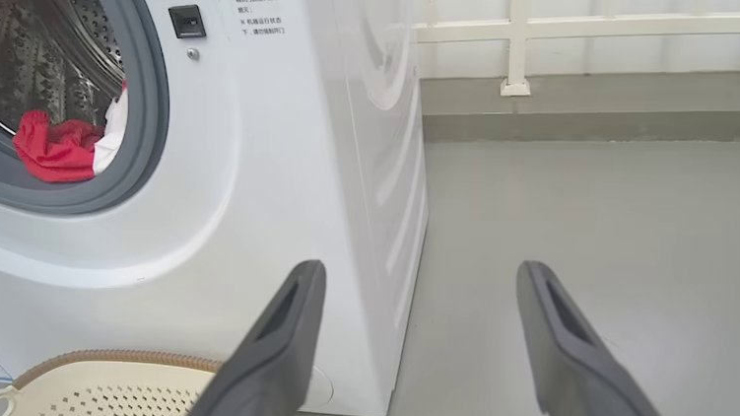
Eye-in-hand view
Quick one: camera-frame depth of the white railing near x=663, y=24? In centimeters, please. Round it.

118 cm

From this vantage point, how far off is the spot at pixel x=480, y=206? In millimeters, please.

1015 mm

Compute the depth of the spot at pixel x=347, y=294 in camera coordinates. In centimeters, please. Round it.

47 cm

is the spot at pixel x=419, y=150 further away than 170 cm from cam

nope

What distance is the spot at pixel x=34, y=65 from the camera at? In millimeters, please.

765 mm

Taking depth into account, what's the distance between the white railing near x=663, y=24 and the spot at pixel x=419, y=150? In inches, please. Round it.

32 in

